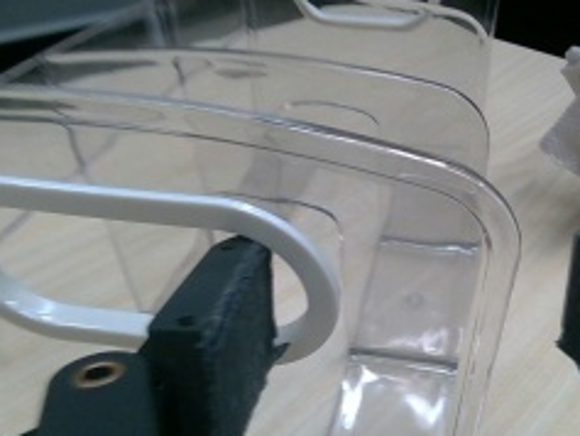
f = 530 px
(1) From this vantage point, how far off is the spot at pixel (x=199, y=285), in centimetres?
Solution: 8.1 centimetres
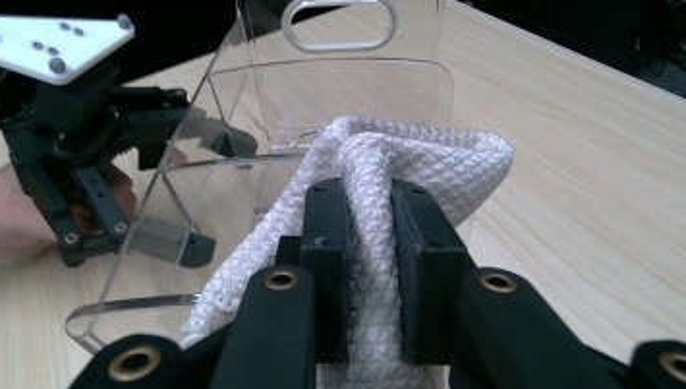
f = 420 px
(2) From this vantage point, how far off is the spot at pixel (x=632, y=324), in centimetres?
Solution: 25.7 centimetres
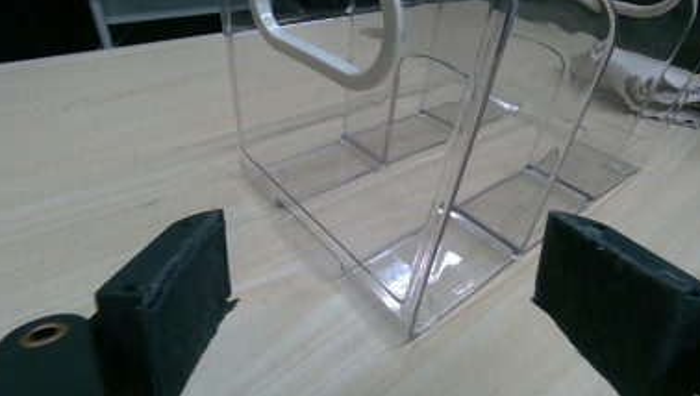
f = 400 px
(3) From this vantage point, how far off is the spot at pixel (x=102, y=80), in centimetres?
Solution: 33.8 centimetres
